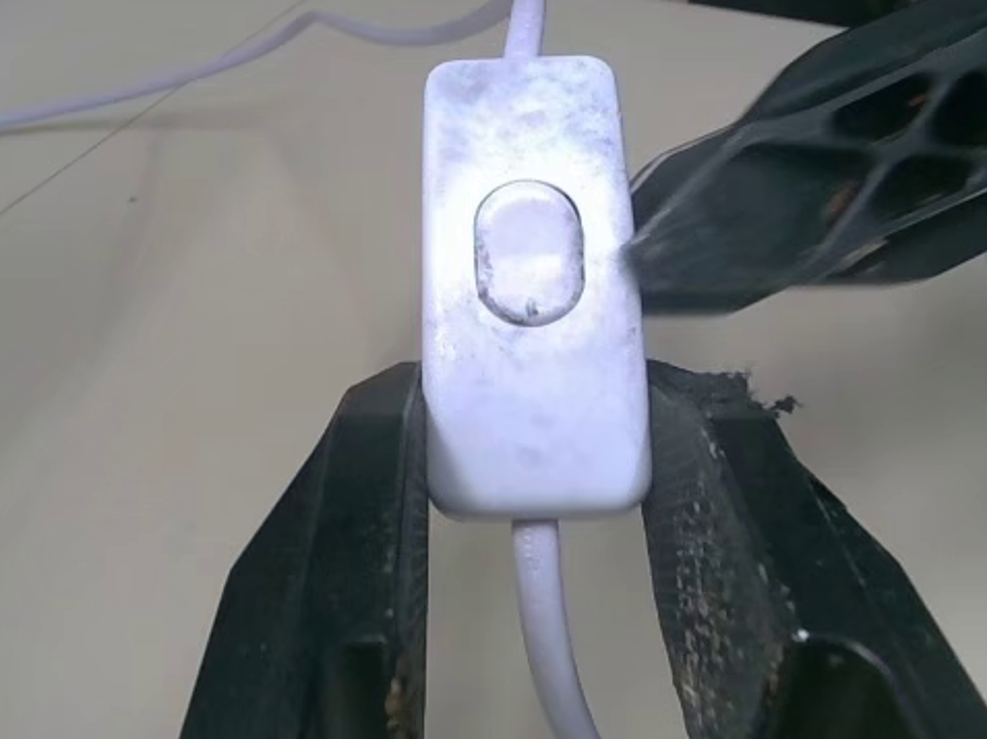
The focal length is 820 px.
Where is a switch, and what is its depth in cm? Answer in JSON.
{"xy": [536, 280], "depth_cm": 9.3}
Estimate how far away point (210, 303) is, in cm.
27.1
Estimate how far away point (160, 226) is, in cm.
30.3
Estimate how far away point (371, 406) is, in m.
0.083
